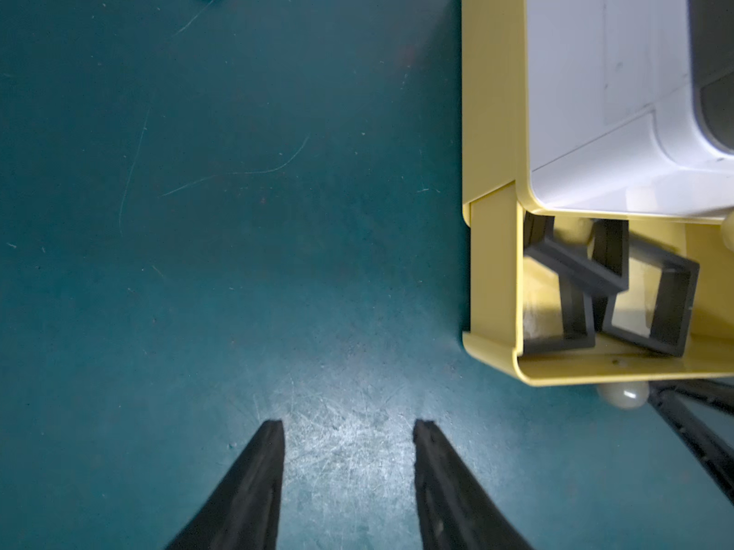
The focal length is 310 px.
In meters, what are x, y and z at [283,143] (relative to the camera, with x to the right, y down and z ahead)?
(-0.059, -0.087, 0.212)

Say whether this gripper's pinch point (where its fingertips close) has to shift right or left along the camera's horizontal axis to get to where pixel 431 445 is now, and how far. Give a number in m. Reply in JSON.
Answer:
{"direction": "right", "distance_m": 0.022}

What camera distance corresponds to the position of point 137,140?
0.194 m

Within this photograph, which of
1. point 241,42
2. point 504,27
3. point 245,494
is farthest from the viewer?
point 241,42

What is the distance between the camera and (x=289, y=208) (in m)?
0.212

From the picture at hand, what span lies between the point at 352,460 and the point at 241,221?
0.566ft

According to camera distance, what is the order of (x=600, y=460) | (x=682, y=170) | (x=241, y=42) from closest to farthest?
(x=682, y=170) < (x=241, y=42) < (x=600, y=460)

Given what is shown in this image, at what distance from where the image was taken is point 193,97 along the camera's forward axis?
20.1 cm

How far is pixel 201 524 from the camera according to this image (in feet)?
0.200

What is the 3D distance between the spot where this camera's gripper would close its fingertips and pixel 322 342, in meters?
0.120

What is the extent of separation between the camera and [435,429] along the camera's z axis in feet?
0.305

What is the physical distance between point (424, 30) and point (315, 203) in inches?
5.94

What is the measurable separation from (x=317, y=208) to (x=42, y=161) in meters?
0.177

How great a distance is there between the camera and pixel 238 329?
0.203 meters

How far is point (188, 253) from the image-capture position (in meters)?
0.199

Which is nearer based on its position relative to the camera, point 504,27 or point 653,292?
point 504,27

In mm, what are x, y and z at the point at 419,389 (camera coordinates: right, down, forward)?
(36, 77, 226)

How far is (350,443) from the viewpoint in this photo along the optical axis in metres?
0.216

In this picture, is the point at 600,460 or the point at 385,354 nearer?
the point at 385,354

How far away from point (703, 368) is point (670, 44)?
0.209 metres

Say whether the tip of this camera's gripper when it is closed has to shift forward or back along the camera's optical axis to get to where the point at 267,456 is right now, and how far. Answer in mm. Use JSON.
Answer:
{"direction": "back", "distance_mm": 18}

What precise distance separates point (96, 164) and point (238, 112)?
3.82 inches

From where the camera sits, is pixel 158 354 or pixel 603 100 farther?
pixel 158 354

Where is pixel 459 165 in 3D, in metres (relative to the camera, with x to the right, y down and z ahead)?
(0.069, -0.078, 0.236)

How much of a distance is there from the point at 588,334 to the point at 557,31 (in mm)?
179

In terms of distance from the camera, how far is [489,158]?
0.645ft

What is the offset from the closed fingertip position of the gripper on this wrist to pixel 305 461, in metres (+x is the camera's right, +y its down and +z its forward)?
(-0.037, 0.070, 0.114)
